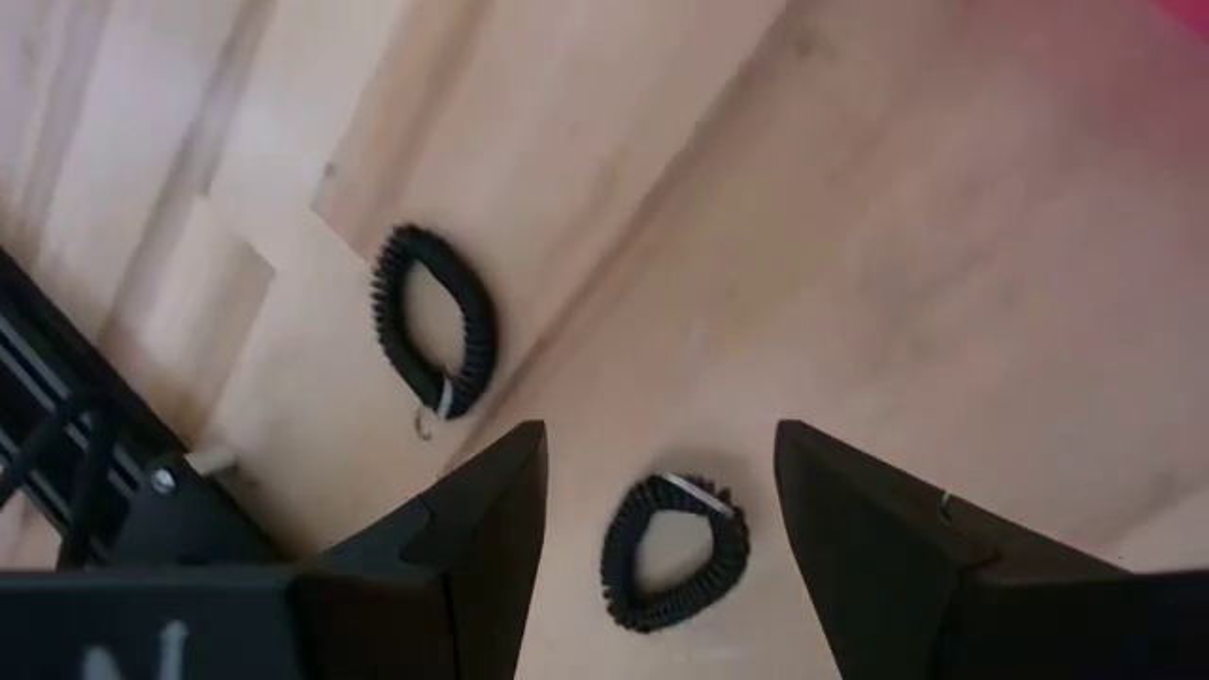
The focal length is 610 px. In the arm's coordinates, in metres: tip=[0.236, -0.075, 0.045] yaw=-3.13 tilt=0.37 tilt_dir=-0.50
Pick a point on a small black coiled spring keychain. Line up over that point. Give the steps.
Small black coiled spring keychain: pixel (675, 554)
Going straight down, the gripper lands at: (720, 380)
Error right in the image ≈ -0.012 m
Error up in the image ≈ -0.054 m
Image right, in the arm's axes = (cos(yaw), sin(yaw)) = (cos(-3.13), sin(-3.13)) = (-1.000, -0.012)
Image up, in the arm's axes = (-sin(yaw), cos(yaw)) = (0.012, -1.000)
Move = error right · image right + error up · image up = -0.012 · (-1.000, -0.012) + (-0.054) · (0.012, -1.000) = (0.011, 0.054) m
Target = tip + move = (0.236, -0.075) + (0.011, 0.054) = (0.247, -0.021) m
Distance to move = √(0.011² + 0.054²) = 0.055 m
Lined up to begin with (within 0.02 m)? 0.055 ≥ 0.02, so no
